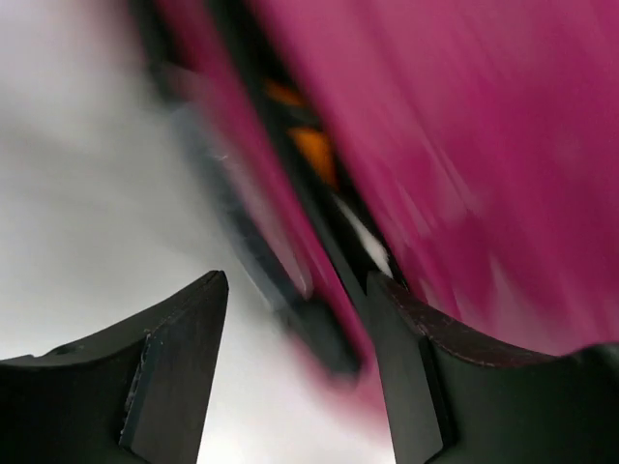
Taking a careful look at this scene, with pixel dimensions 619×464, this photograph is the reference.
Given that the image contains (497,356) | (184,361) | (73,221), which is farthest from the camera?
(73,221)

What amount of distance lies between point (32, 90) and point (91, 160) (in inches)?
1.68

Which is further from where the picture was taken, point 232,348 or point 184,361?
point 232,348

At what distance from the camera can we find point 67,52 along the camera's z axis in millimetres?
202

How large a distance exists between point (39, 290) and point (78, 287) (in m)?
0.016

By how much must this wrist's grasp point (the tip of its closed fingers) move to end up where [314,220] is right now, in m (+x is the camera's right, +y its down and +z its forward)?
(0.007, -0.023, 0.009)

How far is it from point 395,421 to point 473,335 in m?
0.038

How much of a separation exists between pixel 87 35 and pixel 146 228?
11.3 centimetres

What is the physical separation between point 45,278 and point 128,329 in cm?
12.7

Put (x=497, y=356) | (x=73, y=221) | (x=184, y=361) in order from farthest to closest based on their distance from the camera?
(x=73, y=221), (x=184, y=361), (x=497, y=356)

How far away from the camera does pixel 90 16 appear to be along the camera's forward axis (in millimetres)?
212

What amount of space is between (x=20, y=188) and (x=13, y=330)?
0.220ft

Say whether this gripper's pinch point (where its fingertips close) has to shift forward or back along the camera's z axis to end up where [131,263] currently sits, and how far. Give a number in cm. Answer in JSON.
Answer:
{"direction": "forward", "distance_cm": 5.5}

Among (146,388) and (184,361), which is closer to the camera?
(146,388)

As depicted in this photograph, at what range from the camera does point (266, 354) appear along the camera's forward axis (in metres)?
0.244

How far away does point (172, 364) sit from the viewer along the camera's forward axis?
9.0 cm

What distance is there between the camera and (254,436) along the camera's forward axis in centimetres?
23.0

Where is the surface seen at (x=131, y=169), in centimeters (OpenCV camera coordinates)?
(-10.2, -3.8, 21.2)

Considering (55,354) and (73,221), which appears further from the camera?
(73,221)

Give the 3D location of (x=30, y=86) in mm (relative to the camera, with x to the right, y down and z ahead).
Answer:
(-143, -77, 190)

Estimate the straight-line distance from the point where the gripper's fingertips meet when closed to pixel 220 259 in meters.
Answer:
0.099

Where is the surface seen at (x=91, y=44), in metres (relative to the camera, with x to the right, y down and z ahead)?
(-0.124, -0.108, 0.210)

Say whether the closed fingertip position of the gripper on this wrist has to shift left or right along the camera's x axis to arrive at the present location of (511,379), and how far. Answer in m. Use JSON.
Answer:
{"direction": "right", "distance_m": 0.030}

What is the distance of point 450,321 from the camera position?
94mm

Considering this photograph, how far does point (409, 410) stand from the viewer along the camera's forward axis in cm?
8.9

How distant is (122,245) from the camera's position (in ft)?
0.668

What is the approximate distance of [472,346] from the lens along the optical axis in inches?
2.94
